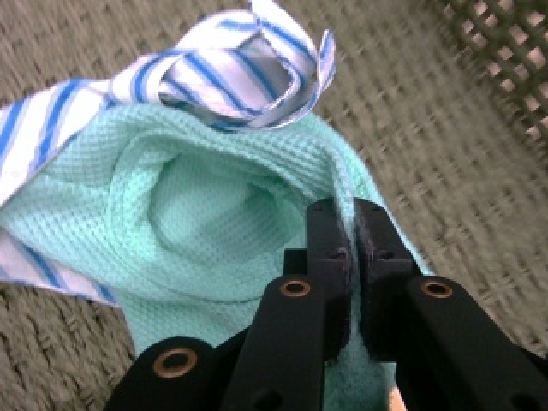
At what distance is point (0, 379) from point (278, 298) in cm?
13.4

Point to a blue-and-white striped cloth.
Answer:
(204,77)

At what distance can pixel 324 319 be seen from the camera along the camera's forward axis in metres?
0.063

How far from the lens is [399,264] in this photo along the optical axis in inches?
2.95

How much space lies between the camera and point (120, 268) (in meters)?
0.128

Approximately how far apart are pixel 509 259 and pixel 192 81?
0.147 meters

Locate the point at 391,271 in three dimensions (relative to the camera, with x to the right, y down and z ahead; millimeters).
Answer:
(24, 14, 75)

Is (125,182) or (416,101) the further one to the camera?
(416,101)

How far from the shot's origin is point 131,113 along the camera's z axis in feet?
0.384

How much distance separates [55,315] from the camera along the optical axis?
150 mm

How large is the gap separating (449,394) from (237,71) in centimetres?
12.1

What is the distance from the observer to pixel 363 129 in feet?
0.543

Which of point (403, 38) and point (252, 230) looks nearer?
point (252, 230)

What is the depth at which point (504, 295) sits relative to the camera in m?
0.149

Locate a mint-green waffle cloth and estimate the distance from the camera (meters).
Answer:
[196, 213], 0.142 meters

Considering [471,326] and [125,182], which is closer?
[471,326]

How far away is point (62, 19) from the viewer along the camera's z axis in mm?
180

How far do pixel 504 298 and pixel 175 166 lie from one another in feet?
0.474

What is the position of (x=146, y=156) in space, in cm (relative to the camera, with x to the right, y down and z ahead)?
(-4.3, -1.7, 13.1)
